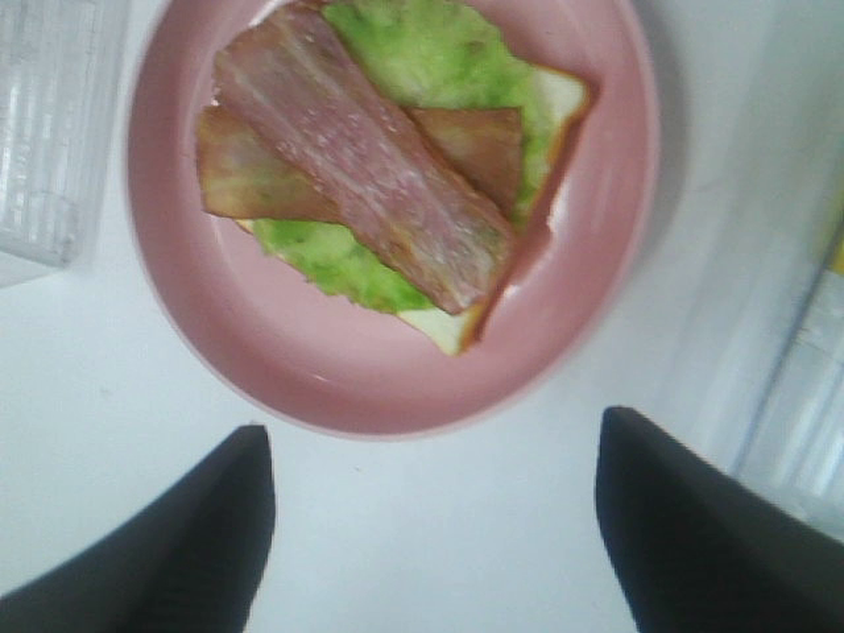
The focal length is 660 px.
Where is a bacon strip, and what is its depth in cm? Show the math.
Pixel: (288, 78)
Edges: (245, 33), (496, 283)
Size in the image = sqrt((496 - 245)^2 + (283 - 33)^2) = 354 px
True size: about 13.0 cm
Depth = focal length * true size / size in the image = 660 * 13.0 / 354 = 24.2 cm
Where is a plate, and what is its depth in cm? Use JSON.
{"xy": [335, 365], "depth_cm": 28.1}
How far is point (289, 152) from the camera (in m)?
0.24
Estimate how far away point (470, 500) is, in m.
0.28
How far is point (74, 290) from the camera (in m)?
0.33
